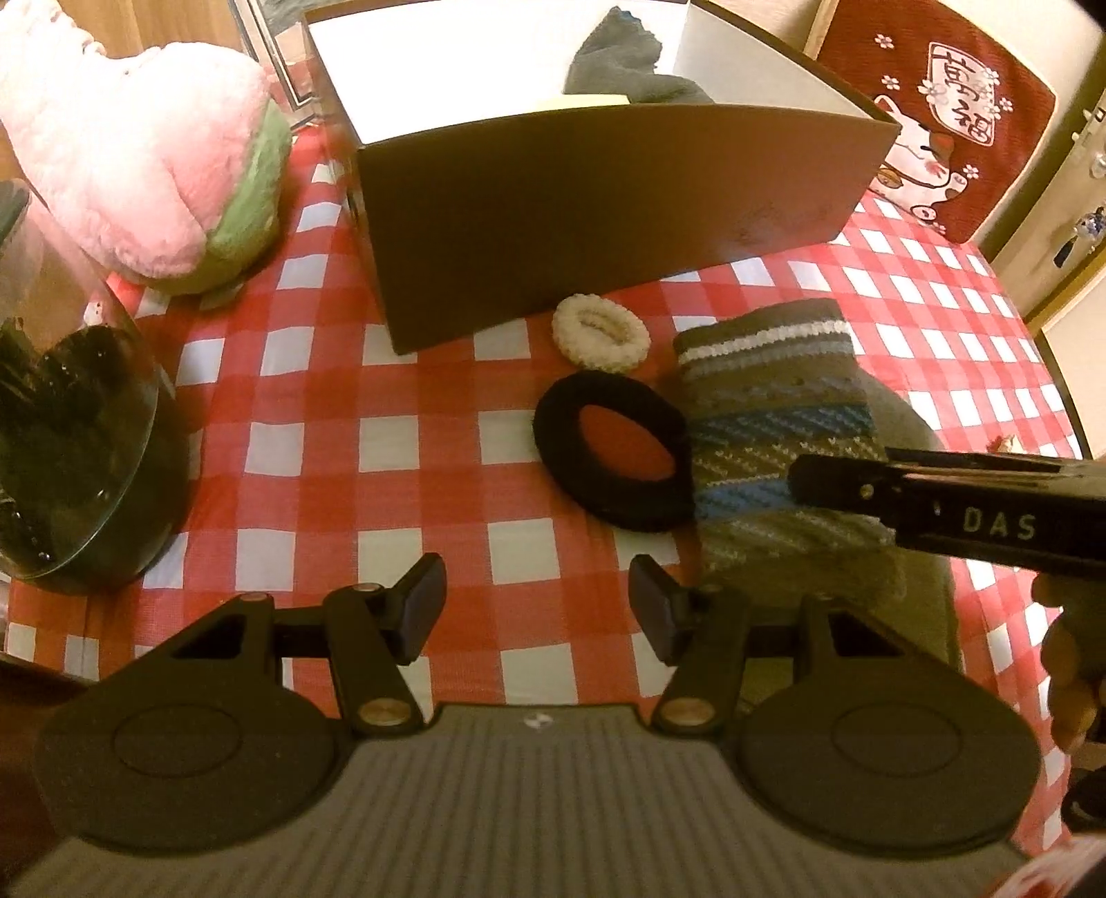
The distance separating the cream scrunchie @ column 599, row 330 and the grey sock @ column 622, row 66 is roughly 26.2 cm.
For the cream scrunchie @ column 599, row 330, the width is 4.9 cm.
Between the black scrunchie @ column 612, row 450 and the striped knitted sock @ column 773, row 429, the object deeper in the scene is the black scrunchie.
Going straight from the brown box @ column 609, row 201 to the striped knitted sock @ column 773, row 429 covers 12.3 cm.
